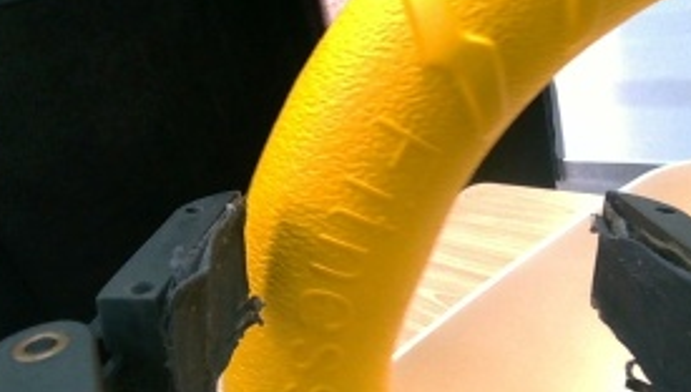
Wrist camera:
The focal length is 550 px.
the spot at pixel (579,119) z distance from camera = 172.7 cm
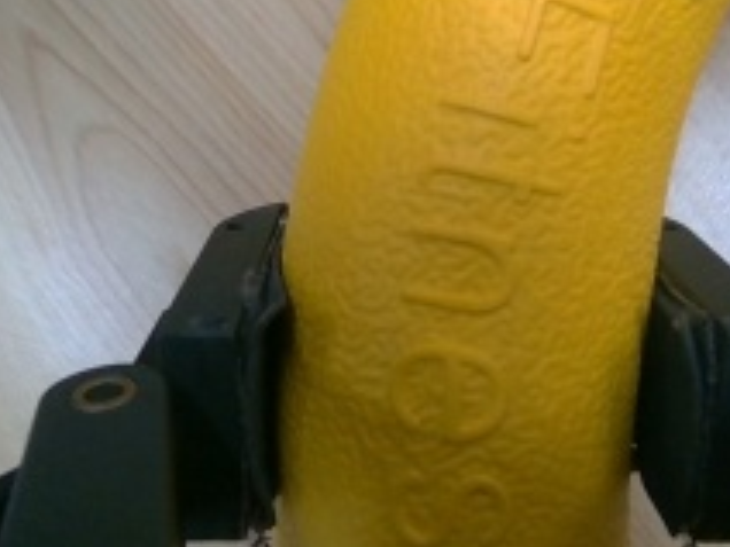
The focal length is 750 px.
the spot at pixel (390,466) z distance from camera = 7.3 cm
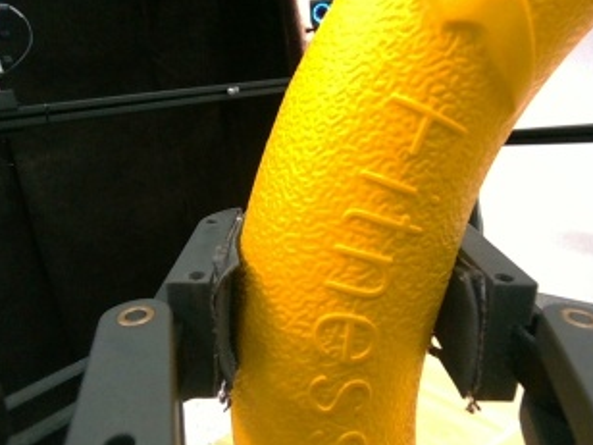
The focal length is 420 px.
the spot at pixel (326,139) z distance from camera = 6.8 cm
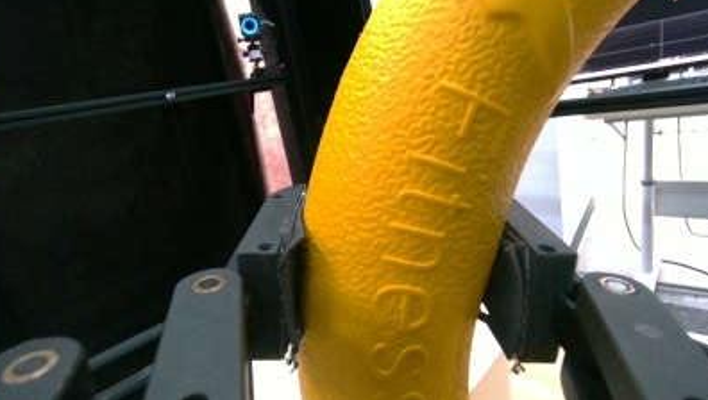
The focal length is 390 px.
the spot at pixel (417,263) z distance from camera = 7.2 cm
